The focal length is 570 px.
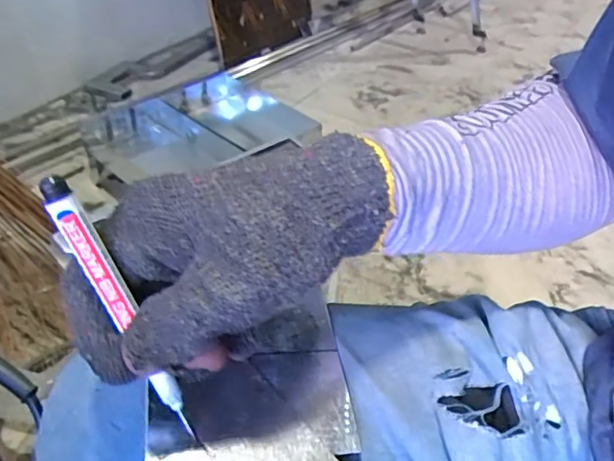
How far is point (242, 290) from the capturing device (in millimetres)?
217

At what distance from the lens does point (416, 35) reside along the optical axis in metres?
2.27

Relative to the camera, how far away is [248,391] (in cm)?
28.1

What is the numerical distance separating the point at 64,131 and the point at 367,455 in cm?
145.3

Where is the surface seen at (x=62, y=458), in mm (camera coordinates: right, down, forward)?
(-122, 114, 283)

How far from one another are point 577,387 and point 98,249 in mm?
267

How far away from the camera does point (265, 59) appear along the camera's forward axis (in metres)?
1.97

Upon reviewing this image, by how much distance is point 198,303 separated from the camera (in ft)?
0.72

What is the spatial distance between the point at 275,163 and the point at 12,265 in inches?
37.96

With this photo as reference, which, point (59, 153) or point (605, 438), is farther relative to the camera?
point (59, 153)

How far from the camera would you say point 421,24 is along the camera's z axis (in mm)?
2325

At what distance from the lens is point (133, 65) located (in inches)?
71.78

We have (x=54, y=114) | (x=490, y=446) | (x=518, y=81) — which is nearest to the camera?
(x=490, y=446)

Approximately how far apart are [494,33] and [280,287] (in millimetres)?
2407

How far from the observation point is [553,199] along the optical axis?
320mm

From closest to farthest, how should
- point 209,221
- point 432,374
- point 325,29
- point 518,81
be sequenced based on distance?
point 209,221 → point 432,374 → point 518,81 → point 325,29

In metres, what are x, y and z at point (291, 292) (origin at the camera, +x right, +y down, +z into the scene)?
(-0.006, 0.025, 0.229)

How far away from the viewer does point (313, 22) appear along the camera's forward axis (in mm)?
2185

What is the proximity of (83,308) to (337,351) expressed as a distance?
139mm

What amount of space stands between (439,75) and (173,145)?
1059 millimetres

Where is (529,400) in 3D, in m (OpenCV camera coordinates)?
(0.124, 0.095, 0.317)

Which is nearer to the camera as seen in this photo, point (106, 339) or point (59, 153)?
point (106, 339)

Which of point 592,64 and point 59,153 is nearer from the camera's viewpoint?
point 592,64
